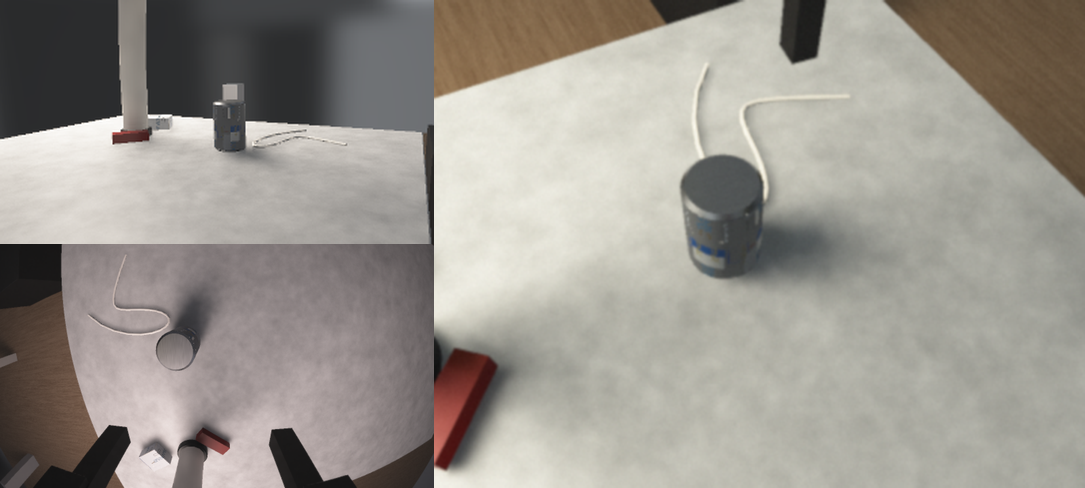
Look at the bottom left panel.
My fingers reach the can once I move 5.3cm to the left, 1.2cm up and 23.5cm forward.
Measured sideways from the fingers, the position of the block at column 212, row 441 is 0.5cm to the right.
The forward distance from the fingertips along the gripper's axis to the block at column 212, row 441 is 32.1cm.
In the tool frame, the up-or-down offset from the tool line to the block at column 212, row 441 is 25.9cm down.
